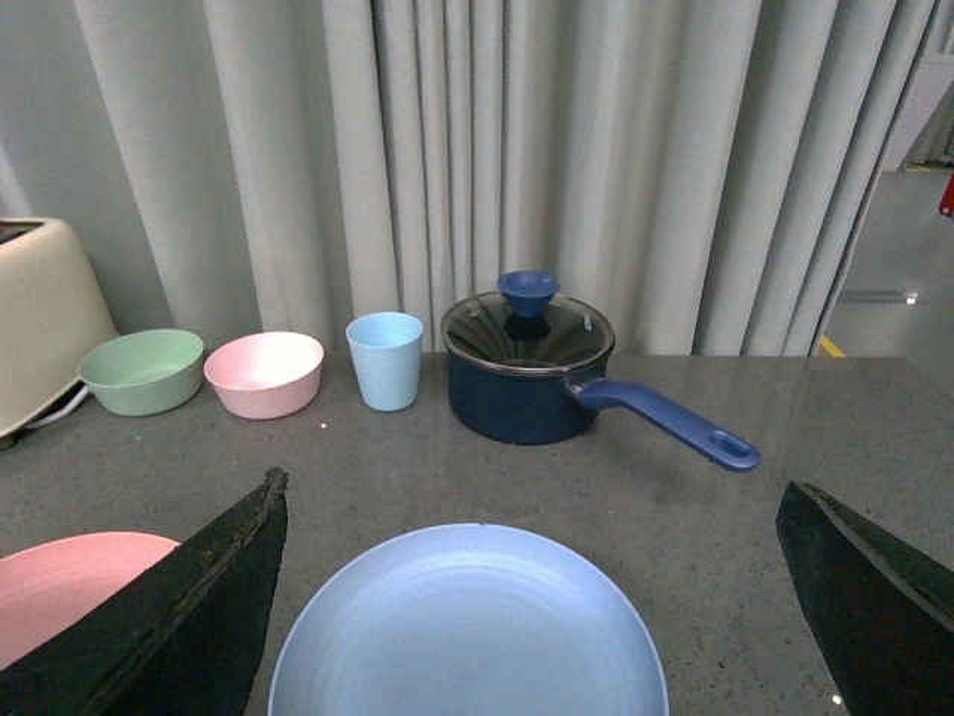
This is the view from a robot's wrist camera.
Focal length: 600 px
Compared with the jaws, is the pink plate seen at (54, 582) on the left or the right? left
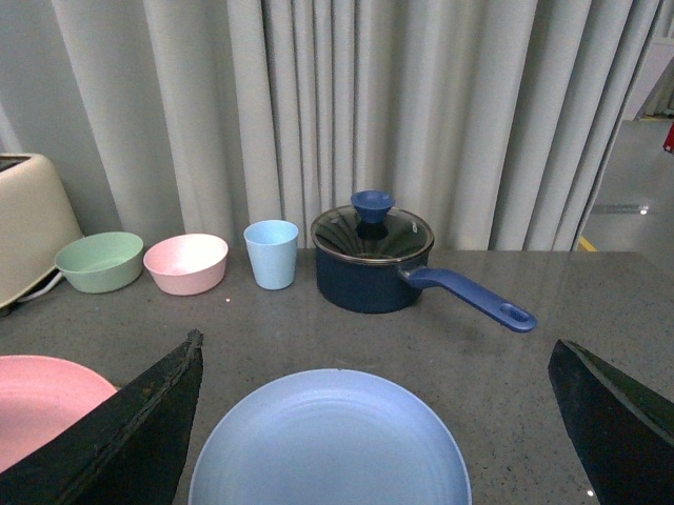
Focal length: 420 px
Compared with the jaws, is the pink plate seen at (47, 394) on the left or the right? left
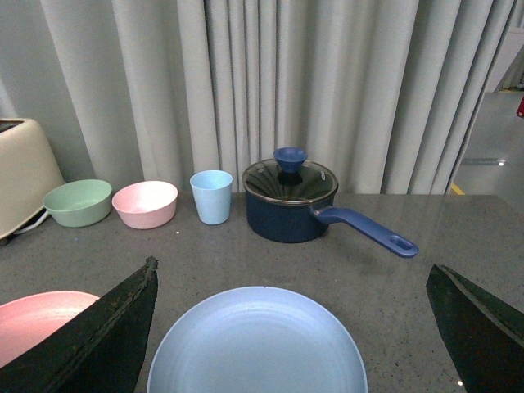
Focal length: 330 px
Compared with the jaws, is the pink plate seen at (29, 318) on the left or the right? left
